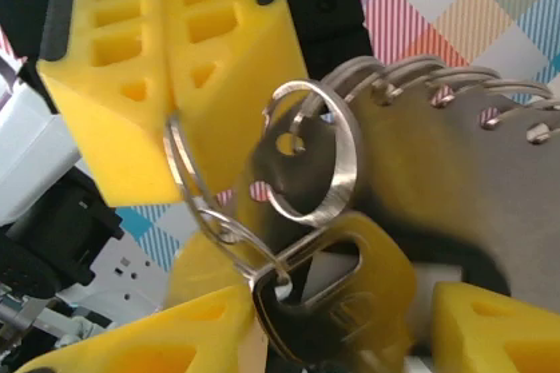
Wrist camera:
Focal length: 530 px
In the wrist cam view, is the key at pixel 352,326 up or down from where the gripper points, and by how much? (Unit: millimeters) -> Down: 6mm.
distance left right from fingers to the key at pixel 352,326? (Unit: millimeters) -> Right: 1mm.
